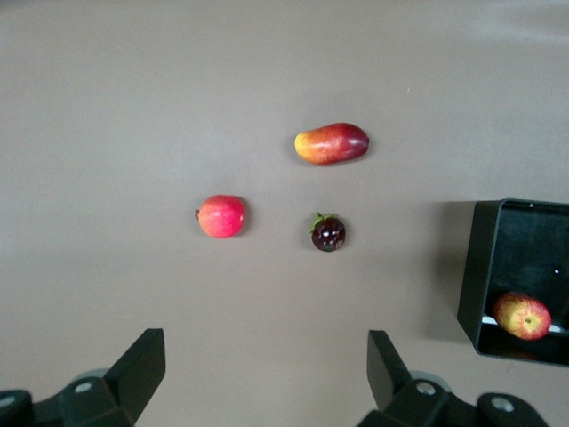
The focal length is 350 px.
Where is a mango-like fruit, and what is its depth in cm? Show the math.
Pixel: (336, 142)
Endpoints: (297, 151), (367, 136)
Size in the image = √((367 - 297)² + (151 - 136)²) = 72 px
True size ≈ 11.6 cm
Depth = focal length × true size / size in the image = 350 × 11.6 / 72 = 56.4 cm
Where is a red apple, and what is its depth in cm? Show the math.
Pixel: (522, 315)
Endpoints: (513, 333), (531, 297)
Size in the image = √((531 - 513)² + (333 - 297)²) = 40 px
True size ≈ 6.6 cm
Depth = focal length × true size / size in the image = 350 × 6.6 / 40 = 57.8 cm
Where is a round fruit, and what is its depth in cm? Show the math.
Pixel: (329, 230)
Endpoints: (326, 251), (329, 214)
Size in the image = √((329 - 326)² + (251 - 214)²) = 37 px
True size ≈ 6.4 cm
Depth = focal length × true size / size in the image = 350 × 6.4 / 37 = 60.5 cm
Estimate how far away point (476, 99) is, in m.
0.57
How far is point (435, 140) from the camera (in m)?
0.59
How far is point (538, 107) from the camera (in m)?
0.57
